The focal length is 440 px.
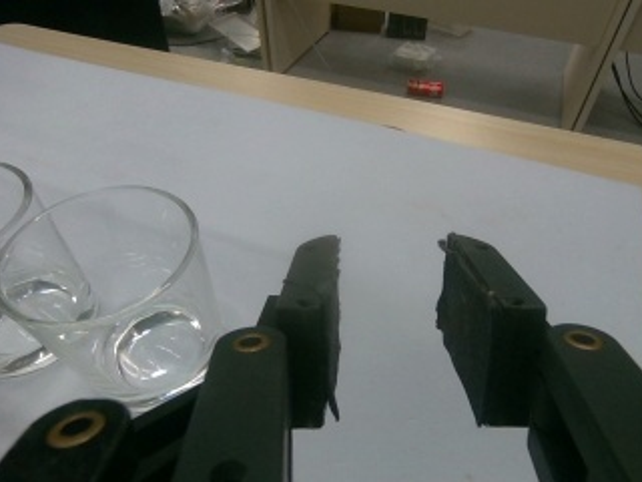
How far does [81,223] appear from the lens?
0.199 m

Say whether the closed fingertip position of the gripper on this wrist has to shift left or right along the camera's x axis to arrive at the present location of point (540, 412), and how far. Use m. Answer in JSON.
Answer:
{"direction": "right", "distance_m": 0.019}

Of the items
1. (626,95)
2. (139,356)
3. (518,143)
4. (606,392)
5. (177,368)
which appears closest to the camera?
(606,392)

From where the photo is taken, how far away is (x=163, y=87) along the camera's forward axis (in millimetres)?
434

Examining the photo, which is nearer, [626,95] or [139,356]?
[139,356]

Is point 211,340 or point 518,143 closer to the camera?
point 211,340

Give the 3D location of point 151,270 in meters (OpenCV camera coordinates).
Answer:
(-0.084, 0.015, 0.224)

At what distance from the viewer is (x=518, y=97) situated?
174.7 cm

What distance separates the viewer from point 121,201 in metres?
0.199

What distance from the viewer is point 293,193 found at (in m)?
0.321

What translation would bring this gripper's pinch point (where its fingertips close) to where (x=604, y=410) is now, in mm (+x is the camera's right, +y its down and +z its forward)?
(18, 14, -60)

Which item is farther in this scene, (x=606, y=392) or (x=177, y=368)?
(x=177, y=368)

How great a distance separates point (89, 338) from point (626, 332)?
0.266 metres

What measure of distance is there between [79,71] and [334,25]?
1.985 m

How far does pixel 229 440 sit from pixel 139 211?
0.555 feet

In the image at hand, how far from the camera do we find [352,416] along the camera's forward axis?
20.9 centimetres

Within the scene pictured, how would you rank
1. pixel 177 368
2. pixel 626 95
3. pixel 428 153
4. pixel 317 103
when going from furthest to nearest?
1. pixel 626 95
2. pixel 317 103
3. pixel 428 153
4. pixel 177 368

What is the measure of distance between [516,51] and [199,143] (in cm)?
215.7

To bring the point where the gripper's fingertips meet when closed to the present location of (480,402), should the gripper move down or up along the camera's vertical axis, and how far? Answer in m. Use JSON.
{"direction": "down", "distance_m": 0.022}

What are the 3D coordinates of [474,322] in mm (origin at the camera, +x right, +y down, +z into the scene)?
(29, 15, 79)

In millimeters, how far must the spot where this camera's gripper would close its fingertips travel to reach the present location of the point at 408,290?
153

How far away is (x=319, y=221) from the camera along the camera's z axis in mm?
300

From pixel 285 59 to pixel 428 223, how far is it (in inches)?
70.13

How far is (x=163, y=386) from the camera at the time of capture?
199 millimetres

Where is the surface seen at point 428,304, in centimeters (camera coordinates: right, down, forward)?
(6.3, 3.7, 25.1)

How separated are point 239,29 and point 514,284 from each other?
7.309 feet

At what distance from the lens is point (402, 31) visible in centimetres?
213.8
